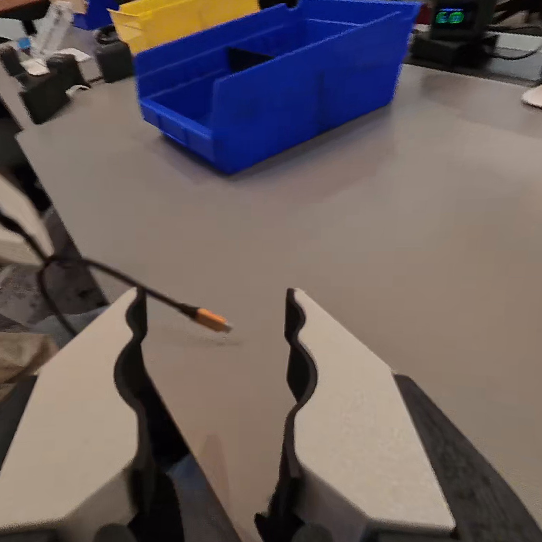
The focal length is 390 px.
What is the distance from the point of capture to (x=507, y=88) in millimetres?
579

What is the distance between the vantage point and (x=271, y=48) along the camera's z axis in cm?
65.1

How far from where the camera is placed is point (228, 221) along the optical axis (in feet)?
1.323

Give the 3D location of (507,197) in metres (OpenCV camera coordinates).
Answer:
(0.203, -0.057, 0.392)

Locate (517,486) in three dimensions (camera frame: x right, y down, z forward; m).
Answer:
(0.120, 0.109, 0.195)

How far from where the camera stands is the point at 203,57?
23.15 inches

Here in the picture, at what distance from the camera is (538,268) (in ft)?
1.040

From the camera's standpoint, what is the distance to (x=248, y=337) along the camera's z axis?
0.279 m

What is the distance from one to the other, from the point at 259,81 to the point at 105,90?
0.537m

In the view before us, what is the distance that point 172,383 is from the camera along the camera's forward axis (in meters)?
0.251

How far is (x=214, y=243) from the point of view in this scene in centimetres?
37.5

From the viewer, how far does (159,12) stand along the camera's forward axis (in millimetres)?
877

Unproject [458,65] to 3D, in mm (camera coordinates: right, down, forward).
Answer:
(261, -286, 664)
